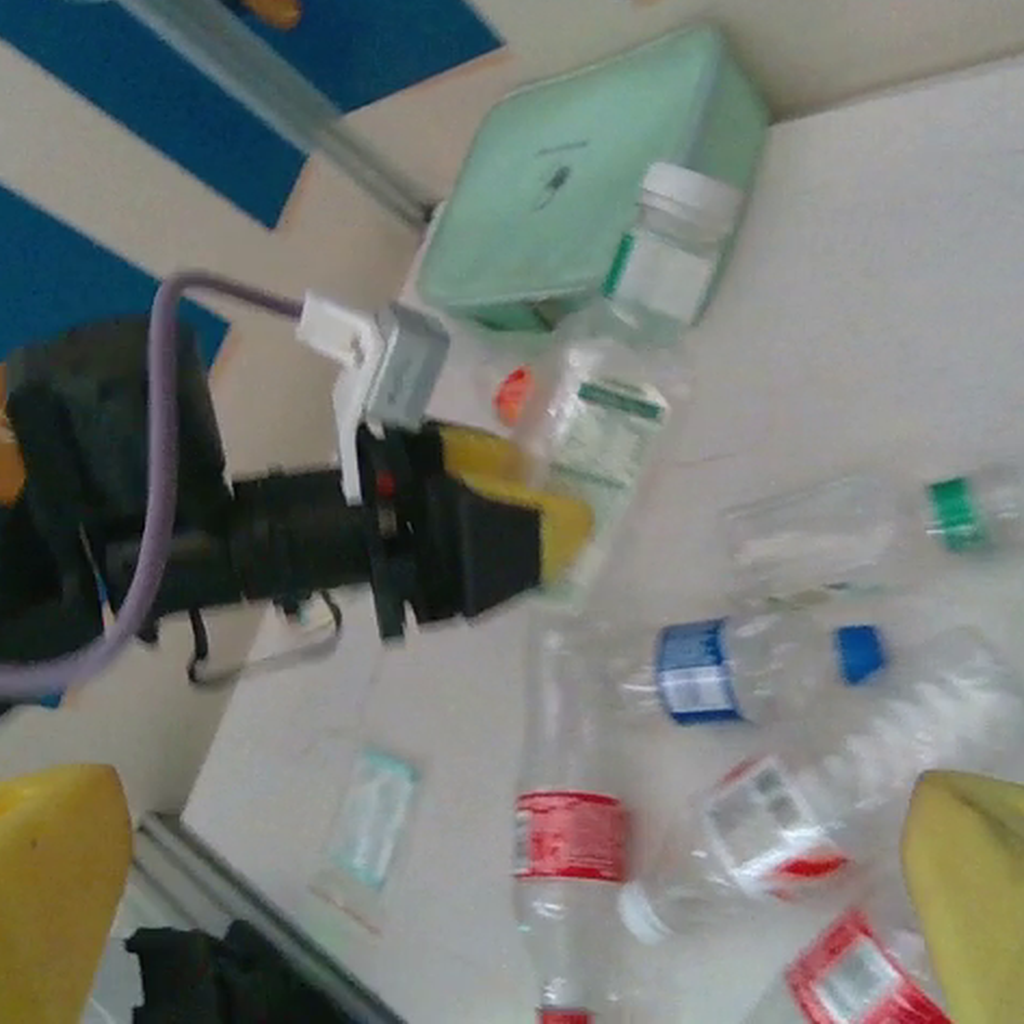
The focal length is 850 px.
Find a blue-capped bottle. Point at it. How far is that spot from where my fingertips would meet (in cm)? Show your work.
Where the fingertips would meet: pixel (516, 808), depth ≈ 9.4 cm
Blue-capped bottle: pixel (752, 665), depth ≈ 44.2 cm
Forward = object depth − fingertip depth = 44.2 − 9.4 = 34.8 cm
Right of the fingertips ≈ 12.8 cm
Down from the fingertips ≈ 5.0 cm
Distance = √(forward² + right² + down²) = √(34.8² + 12.8² + 5.0²) = 37.4 cm
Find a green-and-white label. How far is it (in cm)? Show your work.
Location: (618, 418)
Edge pixels: (551, 470), (627, 503)
Span in the image = √((627 − 551)² + (503 − 470)²) = 83 px
Physical span ≈ 3.8 cm
Distance from the camera = focal length × physical span ÷ span in the image = 850 × 3.8 ÷ 83 = 38.9 cm
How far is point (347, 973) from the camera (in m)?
0.603
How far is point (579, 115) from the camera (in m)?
0.679
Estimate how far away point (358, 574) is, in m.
0.354
